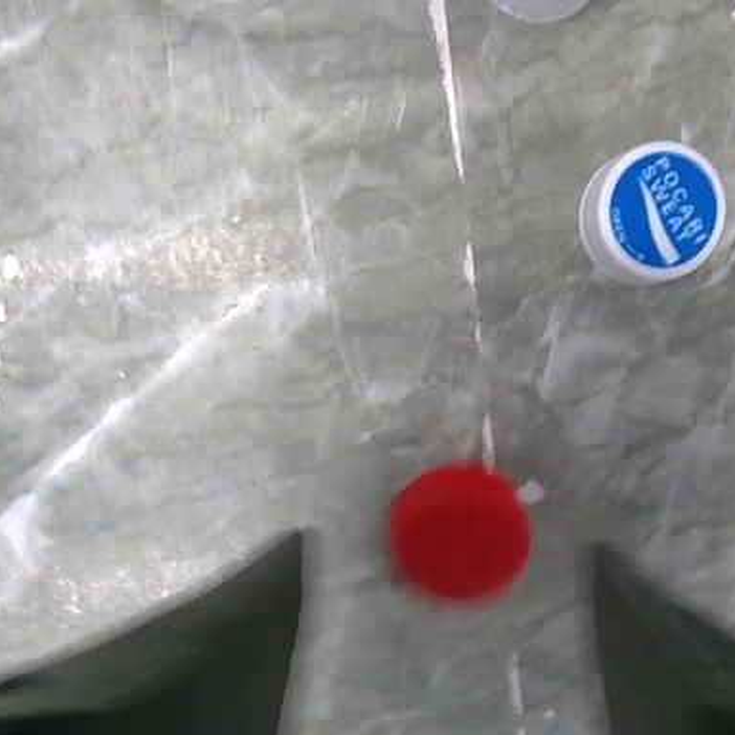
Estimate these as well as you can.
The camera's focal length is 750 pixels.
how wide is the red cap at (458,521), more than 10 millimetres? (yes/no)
Yes
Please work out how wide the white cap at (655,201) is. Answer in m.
0.031 metres
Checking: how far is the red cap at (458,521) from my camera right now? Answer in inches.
6.7 inches
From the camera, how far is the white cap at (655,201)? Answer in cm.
16.1 centimetres
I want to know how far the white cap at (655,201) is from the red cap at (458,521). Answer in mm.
82 millimetres
